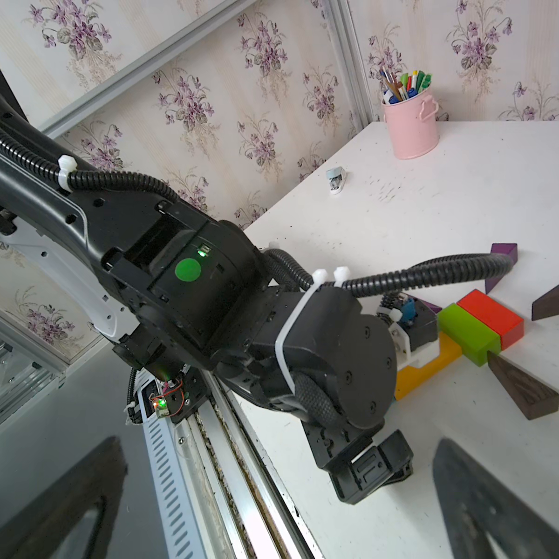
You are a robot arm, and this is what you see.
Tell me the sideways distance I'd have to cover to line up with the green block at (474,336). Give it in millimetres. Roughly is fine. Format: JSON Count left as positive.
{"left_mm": -215}
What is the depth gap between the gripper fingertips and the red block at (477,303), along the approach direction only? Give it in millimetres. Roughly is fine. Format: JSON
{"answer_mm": 247}
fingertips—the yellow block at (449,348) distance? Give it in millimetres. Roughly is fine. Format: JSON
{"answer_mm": 329}
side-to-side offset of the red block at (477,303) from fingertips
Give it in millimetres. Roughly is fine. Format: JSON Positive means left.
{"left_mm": -232}
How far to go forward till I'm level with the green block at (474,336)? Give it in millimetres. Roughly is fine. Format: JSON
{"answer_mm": 213}
